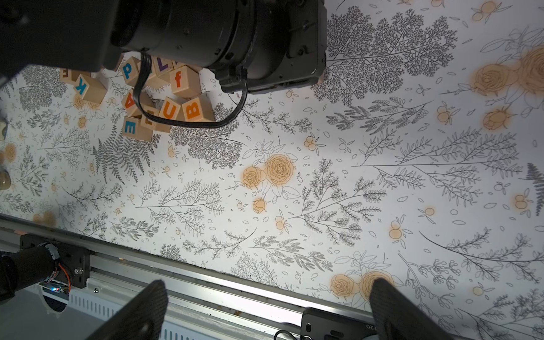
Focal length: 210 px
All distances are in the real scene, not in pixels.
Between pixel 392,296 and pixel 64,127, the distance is 55.9 centimetres.
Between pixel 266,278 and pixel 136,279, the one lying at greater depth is pixel 136,279.
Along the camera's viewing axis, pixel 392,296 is 8.4 centimetres out.
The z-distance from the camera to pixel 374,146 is 25.1 centimetres.
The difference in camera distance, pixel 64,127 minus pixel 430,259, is 15.4 centimetres.
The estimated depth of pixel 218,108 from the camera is 30.5 centimetres.
